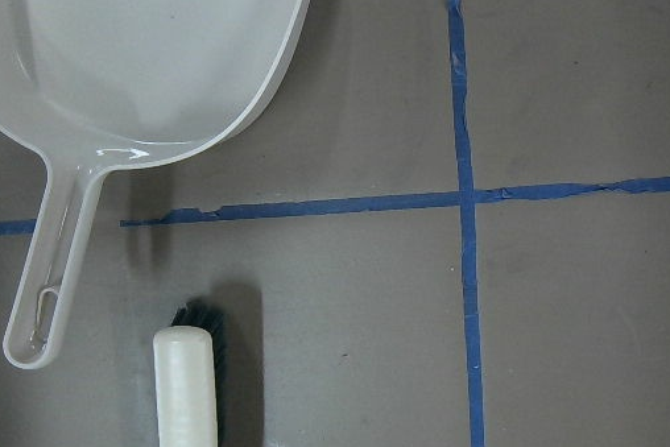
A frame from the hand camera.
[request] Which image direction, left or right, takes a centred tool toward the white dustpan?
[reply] left
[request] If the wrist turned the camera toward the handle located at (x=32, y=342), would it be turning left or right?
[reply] left
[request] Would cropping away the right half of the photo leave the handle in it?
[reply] yes
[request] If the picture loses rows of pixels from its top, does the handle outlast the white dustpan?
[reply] yes
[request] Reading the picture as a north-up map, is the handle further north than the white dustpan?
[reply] no
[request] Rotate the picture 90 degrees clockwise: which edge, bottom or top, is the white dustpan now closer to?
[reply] top
